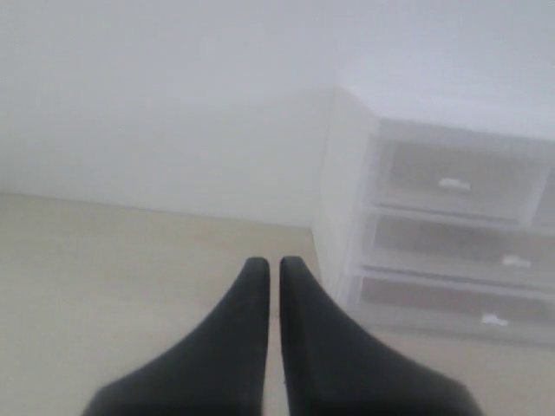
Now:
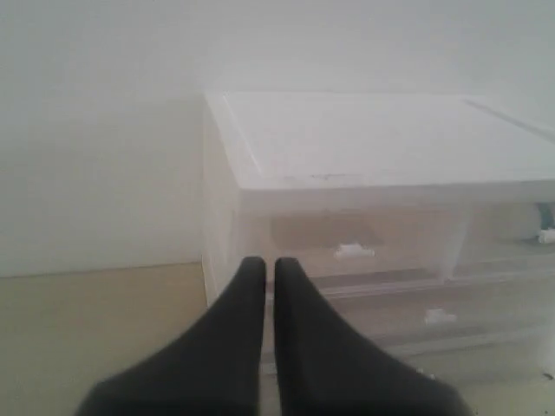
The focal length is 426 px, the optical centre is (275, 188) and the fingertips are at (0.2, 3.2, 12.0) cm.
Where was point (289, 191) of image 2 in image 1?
[415, 122]
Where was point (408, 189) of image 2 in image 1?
[503, 136]
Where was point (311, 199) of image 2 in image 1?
[430, 131]
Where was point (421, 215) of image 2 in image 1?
[510, 164]
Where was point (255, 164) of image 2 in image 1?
[387, 111]
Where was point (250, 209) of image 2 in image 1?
[385, 134]
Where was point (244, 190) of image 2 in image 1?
[382, 118]
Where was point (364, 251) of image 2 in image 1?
[462, 185]
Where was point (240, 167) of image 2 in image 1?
[377, 111]
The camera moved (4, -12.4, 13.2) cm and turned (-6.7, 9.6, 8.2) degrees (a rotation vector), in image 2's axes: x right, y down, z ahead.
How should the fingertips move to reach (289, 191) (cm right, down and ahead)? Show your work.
Same point in image 1: (415, 122)
Lens distortion: small
Corrected for the turn = (415, 122) rotated by (6.7, -9.6, -8.2) degrees = (328, 59)
Shift in y = 59 − 191 = -132 px
Pixels from centre = 59 − 188 = -129 px
Depth = (focal length × move down − pixels from centre × move ahead) ÷ shift = (426 × (-12.4) − (-129) × 13.2) ÷ (-132) = (-5282.4 − (-1702.8)) ÷ (-132) = -3579.6 ÷ (-132) = 27.1 cm
Right of the camera = (x − centre x) × depth ÷ focal length = (289 − 275) × 27.1 ÷ 426 = 0.9 cm
Down from the camera = (y − centre y) × depth ÷ focal length = (191 − 188) × 27.1 ÷ 426 = 0.2 cm
From the fingertips = (right, down, depth) − fingertips = (0.9, 0.2, 27.1) − (0.2, 3.2, 12.0) = (0.7, -3.0, 15.1) cm
Would the fingertips close on that exact spot? no
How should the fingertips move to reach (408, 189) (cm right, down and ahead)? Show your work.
Same point in image 1: (503, 136)
Lens distortion: small
Corrected for the turn = (503, 136) rotated by (6.7, -9.6, -8.2) degrees = (410, 64)
Shift in y = 64 − 189 = -125 px
Pixels from centre = 64 − 188 = -124 px
Depth = (focal length × move down − pixels from centre × move ahead) ÷ shift = (426 × (-12.4) − (-124) × 13.2) ÷ (-125) = (-5282.4 − (-1636.8)) ÷ (-125) = -3645.6 ÷ (-125) = 29.2 cm
Right of the camera = (x − centre x) × depth ÷ focal length = (408 − 275) × 29.2 ÷ 426 = 9.1 cm
Down from the camera = (y − centre y) × depth ÷ focal length = (189 − 188) × 29.2 ÷ 426 = 0.1 cm
From the fingertips = (right, down, depth) − fingertips = (9.1, 0.1, 29.2) − (0.2, 3.2, 12.0) = (8.9, -3.1, 17.2) cm
Would the fingertips close on that exact spot? no
